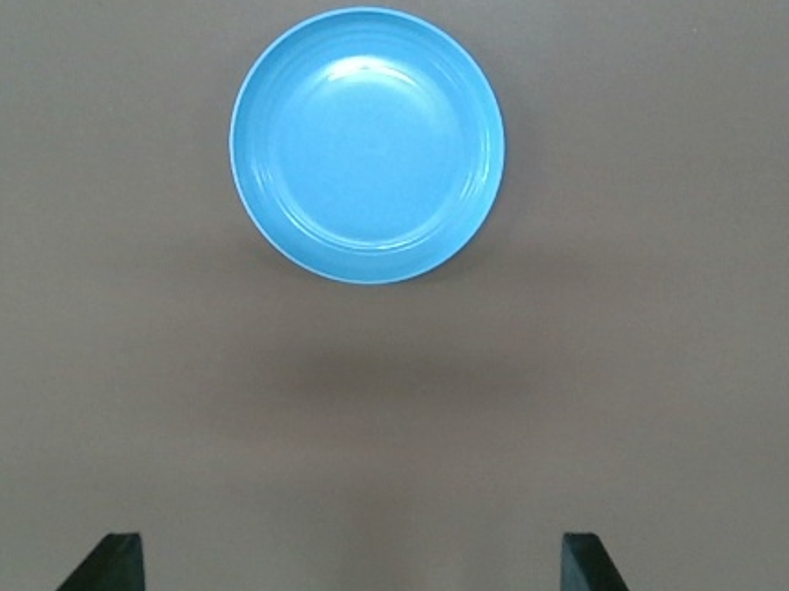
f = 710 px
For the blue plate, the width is 195 mm.
